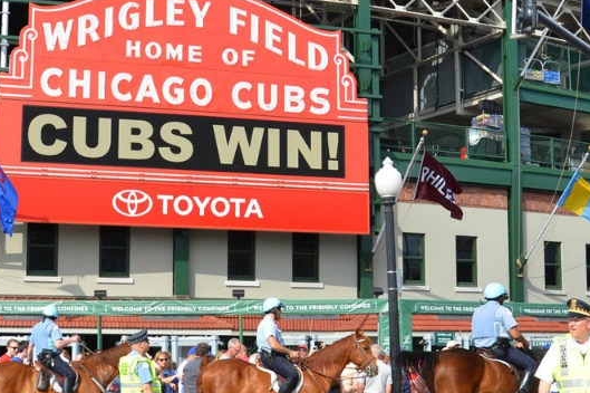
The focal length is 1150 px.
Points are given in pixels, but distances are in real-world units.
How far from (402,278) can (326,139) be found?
5.06 metres

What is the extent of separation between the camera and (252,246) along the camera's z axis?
33022 millimetres

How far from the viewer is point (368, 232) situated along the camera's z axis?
33.1 metres

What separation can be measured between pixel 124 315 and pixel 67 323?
5.90 ft

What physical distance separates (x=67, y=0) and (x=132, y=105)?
244 inches

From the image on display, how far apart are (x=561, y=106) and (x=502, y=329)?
23.7 m

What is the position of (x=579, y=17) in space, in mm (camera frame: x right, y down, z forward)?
(9963, -6313, 41518)

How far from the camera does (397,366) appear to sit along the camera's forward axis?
18928 millimetres

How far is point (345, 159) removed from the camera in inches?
1294

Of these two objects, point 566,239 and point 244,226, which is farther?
point 566,239

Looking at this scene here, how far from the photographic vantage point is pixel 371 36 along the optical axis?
1359 inches

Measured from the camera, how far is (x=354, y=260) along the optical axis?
34054mm

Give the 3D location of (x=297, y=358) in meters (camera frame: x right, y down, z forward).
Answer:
(0.02, 2.47, 17.74)

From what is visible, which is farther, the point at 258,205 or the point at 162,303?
the point at 258,205

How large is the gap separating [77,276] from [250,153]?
5.79m

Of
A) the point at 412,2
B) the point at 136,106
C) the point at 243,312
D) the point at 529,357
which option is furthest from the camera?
the point at 412,2

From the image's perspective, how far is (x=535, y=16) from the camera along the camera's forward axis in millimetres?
17379

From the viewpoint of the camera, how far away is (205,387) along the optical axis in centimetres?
1772

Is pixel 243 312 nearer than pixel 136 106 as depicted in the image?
Yes

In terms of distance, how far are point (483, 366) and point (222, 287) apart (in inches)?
645

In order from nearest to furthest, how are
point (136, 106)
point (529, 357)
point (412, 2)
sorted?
point (529, 357) → point (136, 106) → point (412, 2)

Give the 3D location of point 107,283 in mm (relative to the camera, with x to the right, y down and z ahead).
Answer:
(-5112, 2366, 31301)

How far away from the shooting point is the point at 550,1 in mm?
39434
